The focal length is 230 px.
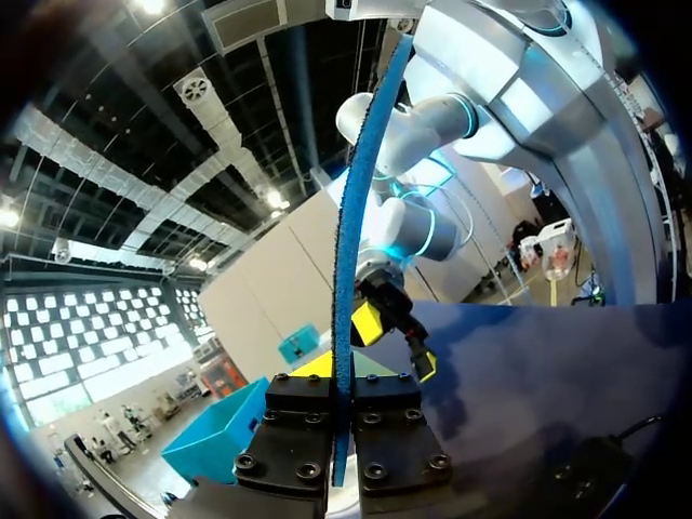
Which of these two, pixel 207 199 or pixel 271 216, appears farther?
pixel 271 216

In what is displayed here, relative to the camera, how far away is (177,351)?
17.832ft

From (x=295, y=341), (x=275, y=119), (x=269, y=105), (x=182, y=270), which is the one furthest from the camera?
(x=182, y=270)

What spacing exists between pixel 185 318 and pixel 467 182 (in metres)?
7.890

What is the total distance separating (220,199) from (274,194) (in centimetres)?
156.4

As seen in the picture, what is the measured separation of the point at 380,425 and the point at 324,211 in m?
2.263

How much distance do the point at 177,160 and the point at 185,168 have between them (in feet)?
0.871

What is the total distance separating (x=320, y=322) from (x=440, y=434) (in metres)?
2.084

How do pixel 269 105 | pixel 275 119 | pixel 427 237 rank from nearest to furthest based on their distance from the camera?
1. pixel 427 237
2. pixel 269 105
3. pixel 275 119

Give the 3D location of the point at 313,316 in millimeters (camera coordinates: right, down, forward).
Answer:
(-313, 519, 2267)

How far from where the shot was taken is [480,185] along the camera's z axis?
2219 millimetres

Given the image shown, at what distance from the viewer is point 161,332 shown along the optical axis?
17.301 feet

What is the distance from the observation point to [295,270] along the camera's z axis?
7.491ft

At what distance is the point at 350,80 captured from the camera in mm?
3817

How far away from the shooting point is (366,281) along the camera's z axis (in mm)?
301

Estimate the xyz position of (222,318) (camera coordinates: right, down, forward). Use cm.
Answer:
(-144.9, 63.5, 240.0)

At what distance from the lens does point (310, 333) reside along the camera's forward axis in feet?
5.628

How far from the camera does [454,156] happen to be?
2.253m

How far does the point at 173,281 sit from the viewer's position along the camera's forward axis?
238.35 inches

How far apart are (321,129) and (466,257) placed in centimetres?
459.5

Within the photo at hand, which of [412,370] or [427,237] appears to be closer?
[427,237]

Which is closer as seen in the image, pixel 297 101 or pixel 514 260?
pixel 514 260

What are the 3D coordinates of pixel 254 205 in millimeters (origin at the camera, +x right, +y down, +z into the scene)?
(-2627, -1740, 6223)
